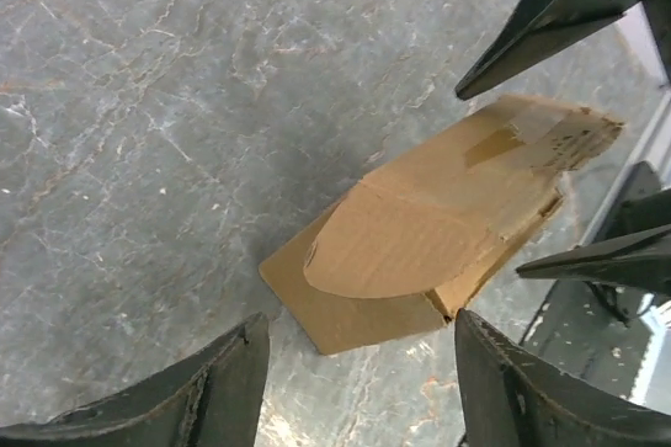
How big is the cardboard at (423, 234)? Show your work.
Physical size ≈ 16.6 cm
Edges: (307, 333), (575, 107)
Size in pixels = √((575 − 307)² + (333 − 107)²) = 351 px
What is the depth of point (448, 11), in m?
0.405
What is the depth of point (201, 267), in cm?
23.7
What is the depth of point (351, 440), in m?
0.256
